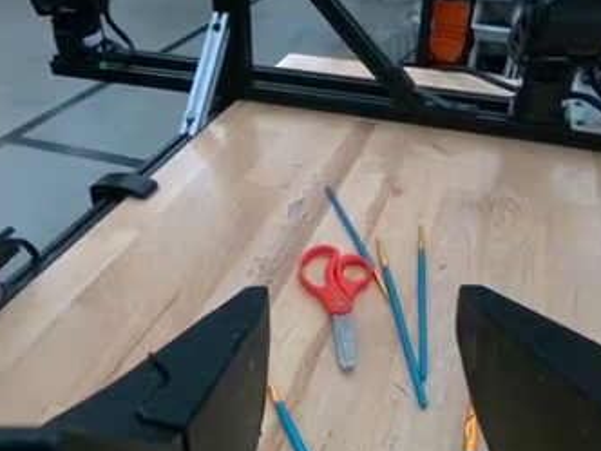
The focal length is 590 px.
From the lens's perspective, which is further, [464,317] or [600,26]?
[600,26]

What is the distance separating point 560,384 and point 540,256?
435 millimetres

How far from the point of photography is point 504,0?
2.225m

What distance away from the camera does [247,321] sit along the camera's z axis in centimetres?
8.7

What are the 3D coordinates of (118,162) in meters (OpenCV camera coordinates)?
(-0.745, -0.261, 2.387)

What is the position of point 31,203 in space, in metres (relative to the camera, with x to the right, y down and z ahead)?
(-0.984, -0.080, 2.133)

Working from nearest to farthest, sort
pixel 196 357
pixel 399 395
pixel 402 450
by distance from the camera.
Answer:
pixel 196 357 < pixel 402 450 < pixel 399 395

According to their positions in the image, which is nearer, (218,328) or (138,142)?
(218,328)

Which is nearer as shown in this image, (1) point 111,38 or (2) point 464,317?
(2) point 464,317

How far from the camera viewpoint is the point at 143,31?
10.774 feet

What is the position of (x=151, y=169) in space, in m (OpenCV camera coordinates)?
(-0.153, -0.058, 0.597)

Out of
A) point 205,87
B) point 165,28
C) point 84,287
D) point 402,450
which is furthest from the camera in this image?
point 165,28

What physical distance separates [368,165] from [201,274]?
0.739ft

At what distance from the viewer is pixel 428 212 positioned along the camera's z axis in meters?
0.527

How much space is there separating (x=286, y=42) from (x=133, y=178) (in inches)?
112.02

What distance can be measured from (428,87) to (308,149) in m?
0.201

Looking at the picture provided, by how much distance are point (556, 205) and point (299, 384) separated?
1.022 ft

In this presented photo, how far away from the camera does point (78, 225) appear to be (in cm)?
51.5

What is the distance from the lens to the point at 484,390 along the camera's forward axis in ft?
0.306

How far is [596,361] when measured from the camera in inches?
2.87

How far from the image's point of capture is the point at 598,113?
632 mm

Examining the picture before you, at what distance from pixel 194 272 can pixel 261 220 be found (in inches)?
3.42

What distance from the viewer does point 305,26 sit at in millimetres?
3479
